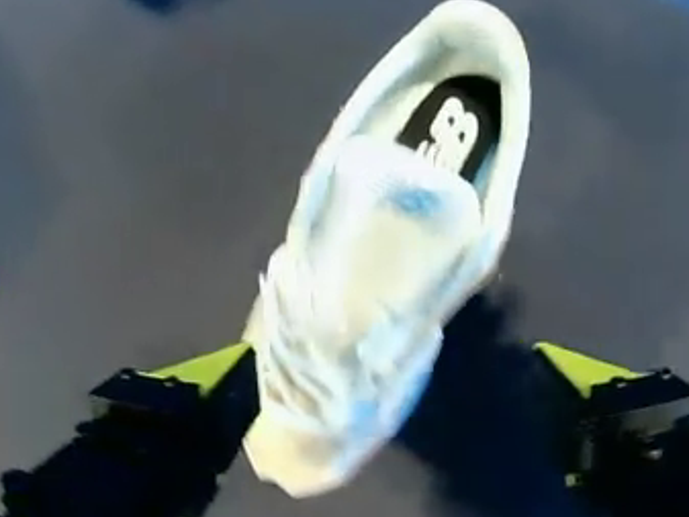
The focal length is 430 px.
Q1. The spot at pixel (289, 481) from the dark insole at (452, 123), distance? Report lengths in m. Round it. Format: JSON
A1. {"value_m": 0.22}

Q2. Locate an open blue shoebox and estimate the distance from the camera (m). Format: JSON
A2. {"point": null, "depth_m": null}

